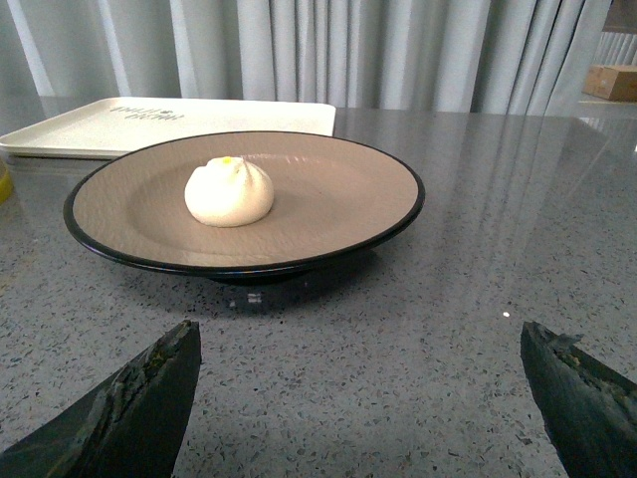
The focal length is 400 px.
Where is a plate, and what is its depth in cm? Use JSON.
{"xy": [345, 196], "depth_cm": 29.2}
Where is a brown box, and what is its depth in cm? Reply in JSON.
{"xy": [615, 90], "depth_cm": 75.3}
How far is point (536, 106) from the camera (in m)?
0.668
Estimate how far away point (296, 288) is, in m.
0.241
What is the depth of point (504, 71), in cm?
65.1
